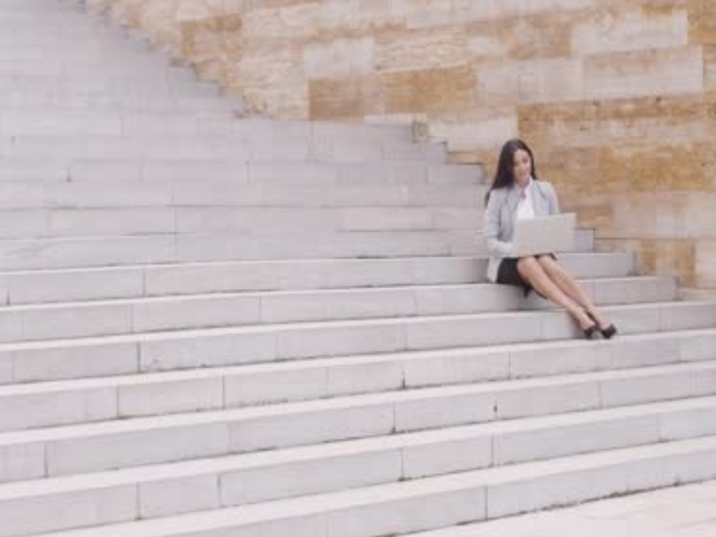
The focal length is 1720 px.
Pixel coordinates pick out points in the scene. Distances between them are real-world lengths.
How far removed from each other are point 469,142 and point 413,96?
755 mm

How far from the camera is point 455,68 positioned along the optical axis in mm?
13820

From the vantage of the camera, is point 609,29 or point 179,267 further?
point 609,29

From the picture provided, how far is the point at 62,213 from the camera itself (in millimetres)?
10261

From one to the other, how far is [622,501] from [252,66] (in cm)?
782

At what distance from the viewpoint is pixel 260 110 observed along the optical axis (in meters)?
15.5

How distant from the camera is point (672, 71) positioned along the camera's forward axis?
1229 cm

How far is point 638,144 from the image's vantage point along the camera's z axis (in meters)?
12.5

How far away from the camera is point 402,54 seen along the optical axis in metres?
14.2

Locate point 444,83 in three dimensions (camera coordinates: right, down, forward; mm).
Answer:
(699, -1500, 13923)

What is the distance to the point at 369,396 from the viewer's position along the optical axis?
9186 mm

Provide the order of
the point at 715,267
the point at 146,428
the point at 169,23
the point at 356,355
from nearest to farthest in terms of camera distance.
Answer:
1. the point at 146,428
2. the point at 356,355
3. the point at 715,267
4. the point at 169,23

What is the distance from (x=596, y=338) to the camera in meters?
10.8

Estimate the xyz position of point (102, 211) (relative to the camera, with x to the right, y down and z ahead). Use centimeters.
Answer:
(-155, -34, 1047)

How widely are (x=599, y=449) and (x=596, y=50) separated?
4246 mm

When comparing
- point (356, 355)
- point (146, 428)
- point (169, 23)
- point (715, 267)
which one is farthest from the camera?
point (169, 23)

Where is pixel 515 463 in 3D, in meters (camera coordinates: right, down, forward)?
(0.82, 1.02, 8.99)

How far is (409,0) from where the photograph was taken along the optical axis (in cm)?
1417

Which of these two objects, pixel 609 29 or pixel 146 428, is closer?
pixel 146 428

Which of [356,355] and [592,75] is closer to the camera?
[356,355]

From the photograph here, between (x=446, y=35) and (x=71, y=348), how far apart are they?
614 centimetres

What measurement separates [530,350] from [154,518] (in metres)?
3.35

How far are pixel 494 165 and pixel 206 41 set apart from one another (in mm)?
3947
